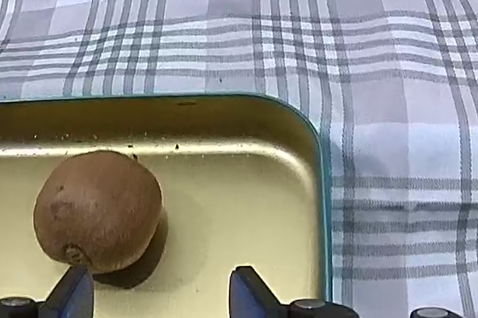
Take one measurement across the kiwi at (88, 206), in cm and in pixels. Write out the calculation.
Physical span: about 5.1 cm
Endpoints: (40, 190), (157, 231)
Span in the image = sqrt((157 - 40)^2 + (231 - 190)^2) = 124 px
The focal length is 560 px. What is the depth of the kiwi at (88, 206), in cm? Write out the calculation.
Depth = focal length * physical span / span in the image = 560 * 5.1 / 124 = 23.0 cm
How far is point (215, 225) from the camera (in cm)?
25.2
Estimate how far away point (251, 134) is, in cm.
26.8
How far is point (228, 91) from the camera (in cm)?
25.4
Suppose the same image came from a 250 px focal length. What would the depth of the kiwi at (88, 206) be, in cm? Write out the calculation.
Depth = focal length * physical span / span in the image = 250 * 5.1 / 124 = 10.3 cm
